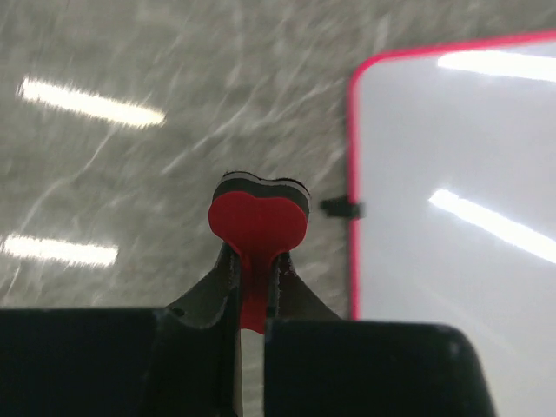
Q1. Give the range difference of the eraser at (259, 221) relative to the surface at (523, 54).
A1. -100 mm

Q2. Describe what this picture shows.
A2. A dark gripper holds a red and black object above a shiny grey veined surface, beside a white board with a pinkish-red rim.

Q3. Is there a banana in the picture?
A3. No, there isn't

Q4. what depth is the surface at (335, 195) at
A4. 312 mm

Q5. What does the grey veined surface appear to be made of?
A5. Marble or marble-look stone

